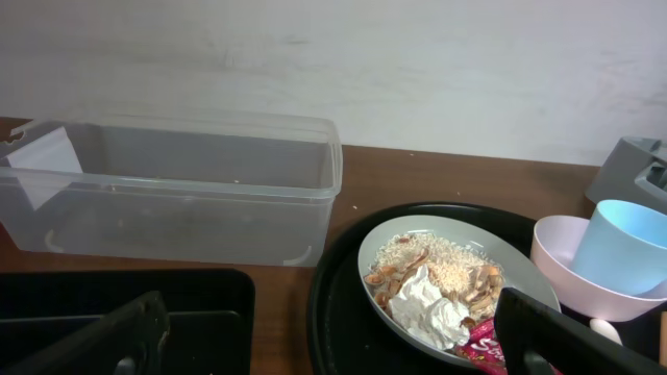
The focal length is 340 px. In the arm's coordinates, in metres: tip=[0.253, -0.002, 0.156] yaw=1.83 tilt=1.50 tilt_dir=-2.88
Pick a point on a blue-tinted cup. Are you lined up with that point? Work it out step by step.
Blue-tinted cup: pixel (619, 260)
Spot straight below the gripper: below the picture
Offset right in the picture ≈ 0.268 m
Offset up in the picture ≈ 0.164 m
Picture right, in the arm's axes = (cos(yaw), sin(yaw)) = (cos(1.83), sin(1.83)) = (-0.256, 0.967)
Picture up, in the arm's axes = (-sin(yaw), cos(yaw)) = (-0.967, -0.256)
Move = offset right × picture right + offset up × picture up = 0.268 × (-0.256, 0.967) + 0.164 × (-0.967, -0.256) = (-0.227, 0.217) m
New position = tip + move = (0.253, -0.002) + (-0.227, 0.217) = (0.026, 0.215) m
Distance to move = √((-0.227)² + 0.217²) = 0.314 m
Lined up (within 0.02 m)? 0.314 ≥ 0.02, so no
